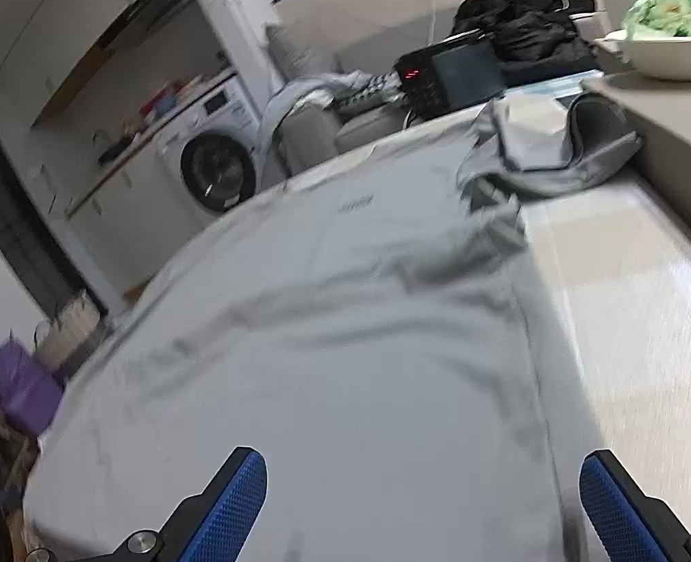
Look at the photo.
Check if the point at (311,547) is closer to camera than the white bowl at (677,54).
Yes
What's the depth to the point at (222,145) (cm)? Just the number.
226.9
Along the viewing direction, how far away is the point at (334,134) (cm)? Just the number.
196.1
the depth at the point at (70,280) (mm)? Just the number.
2948
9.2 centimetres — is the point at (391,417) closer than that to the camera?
No
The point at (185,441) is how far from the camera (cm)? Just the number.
25.9
